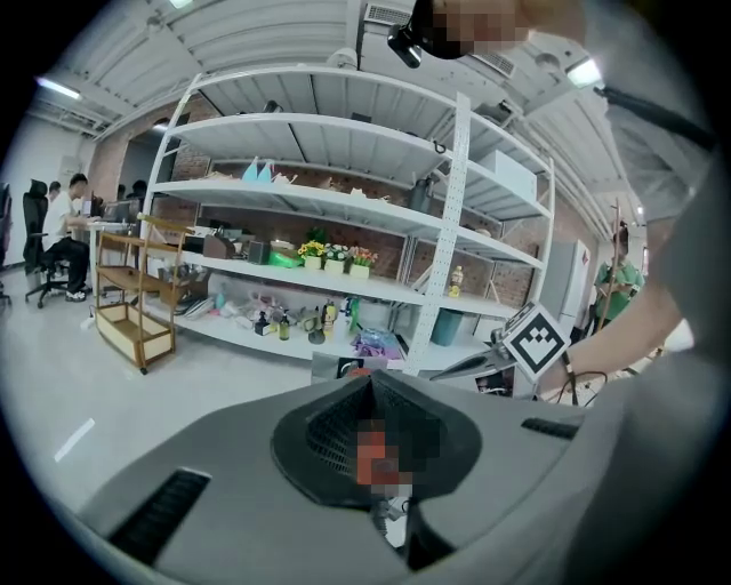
**Question:** Estimate depth: pixel 393,302. No need to be exact.
**Answer:** 1.5 meters.

**Question:** What's the distance from my viewpoint to pixel 247,295? No need to be exact.
**Answer:** 1.3 meters.

**Question:** Taking pixel 451,238 as the closer one, how much farther is pixel 380,312? No need to be exact.
**Answer:** 0.7 meters.

**Question:** Which one is deeper in the image, pixel 362,346 or pixel 370,306?
**Answer:** Pixel 370,306.

**Question:** Find the distance between pixel 230,339 and the camera. No need to be exact.
**Answer:** 0.8 meters.

